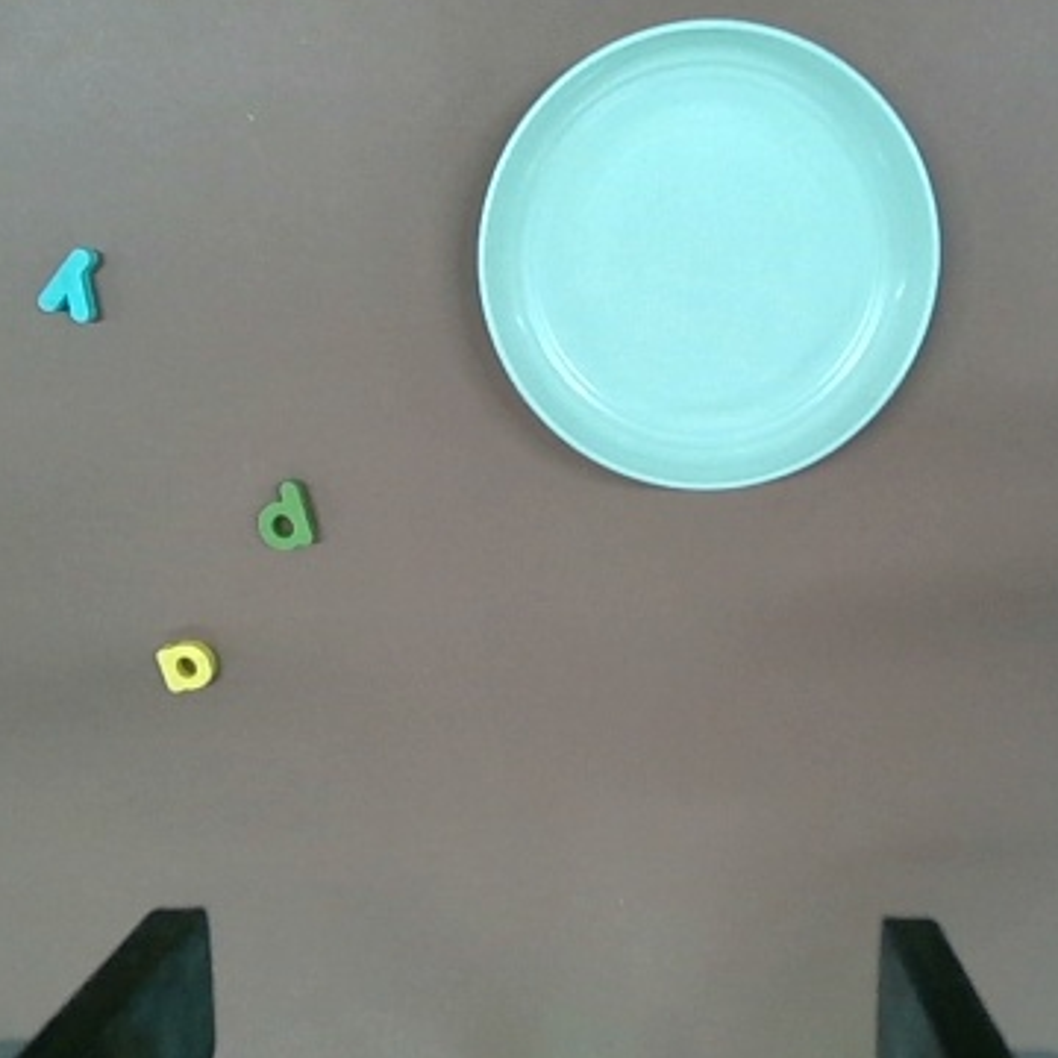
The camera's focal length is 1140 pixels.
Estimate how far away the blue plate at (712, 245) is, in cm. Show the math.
Actual size ~ 20.0 cm
Edge pixels: (709, 22), (709, 489)
Size in pixels = 489 - 22 = 467 px
Distance from the camera = focal length * actual size / size in pixels = 1140 * 20.0 / 467 = 48.8 cm
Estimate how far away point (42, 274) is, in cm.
51.9
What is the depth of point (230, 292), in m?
0.521
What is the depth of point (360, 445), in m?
0.543
